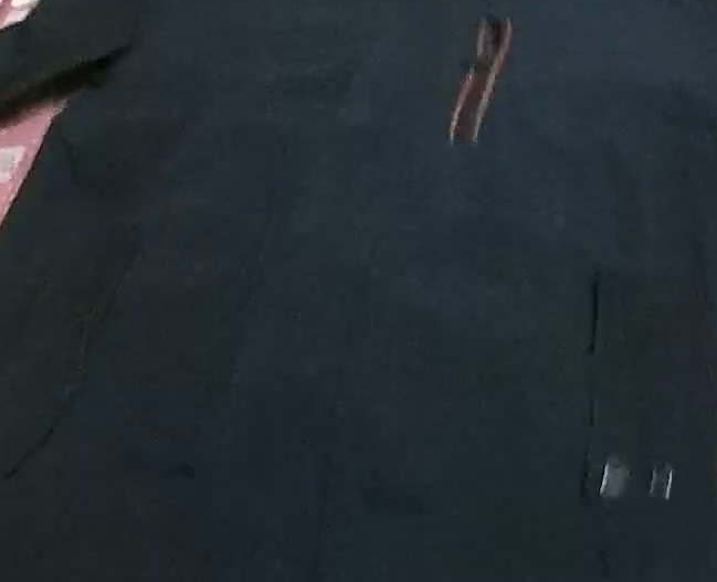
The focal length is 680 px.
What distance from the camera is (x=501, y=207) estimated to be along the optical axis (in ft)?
1.36

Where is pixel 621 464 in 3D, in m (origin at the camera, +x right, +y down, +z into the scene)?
(0.137, 0.089, 0.328)

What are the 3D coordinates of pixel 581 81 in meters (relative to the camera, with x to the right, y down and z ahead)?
(0.154, -0.158, 0.463)

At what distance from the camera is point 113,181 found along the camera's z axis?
494 millimetres

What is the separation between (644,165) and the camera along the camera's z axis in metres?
0.42

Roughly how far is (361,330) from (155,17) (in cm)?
42.2

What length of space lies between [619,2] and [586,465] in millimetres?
399

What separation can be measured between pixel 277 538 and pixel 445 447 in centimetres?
10.2

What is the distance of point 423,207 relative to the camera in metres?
0.42

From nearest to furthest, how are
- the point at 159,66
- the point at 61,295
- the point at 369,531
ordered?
the point at 369,531
the point at 61,295
the point at 159,66

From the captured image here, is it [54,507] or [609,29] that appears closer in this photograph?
[54,507]

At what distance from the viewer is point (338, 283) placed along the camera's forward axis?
1.322 ft

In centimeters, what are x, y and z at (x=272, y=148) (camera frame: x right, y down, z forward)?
(-6.2, -10.0, 47.1)

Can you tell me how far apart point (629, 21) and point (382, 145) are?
0.780 feet

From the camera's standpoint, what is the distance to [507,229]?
1.332ft

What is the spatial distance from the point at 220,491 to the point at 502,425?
158 mm

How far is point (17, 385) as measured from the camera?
0.42 meters

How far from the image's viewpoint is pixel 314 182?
446mm

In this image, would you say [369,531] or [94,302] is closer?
[369,531]

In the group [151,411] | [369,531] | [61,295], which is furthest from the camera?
[61,295]

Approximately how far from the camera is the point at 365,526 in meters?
0.34

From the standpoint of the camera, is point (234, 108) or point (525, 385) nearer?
point (525, 385)

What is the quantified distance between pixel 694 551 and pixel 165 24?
60.7 cm
